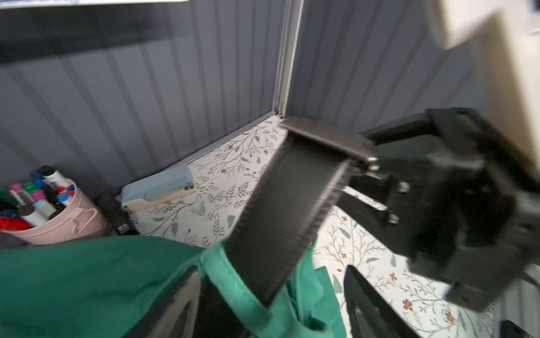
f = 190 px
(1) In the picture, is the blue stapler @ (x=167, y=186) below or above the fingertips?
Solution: The blue stapler @ (x=167, y=186) appears above the fingertips in the picture.
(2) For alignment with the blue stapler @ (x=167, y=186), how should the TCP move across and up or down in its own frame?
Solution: Move the gripper 22.5 cm left and 13.2 cm down.
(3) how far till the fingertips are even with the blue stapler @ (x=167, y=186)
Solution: Close to 29.4 cm.
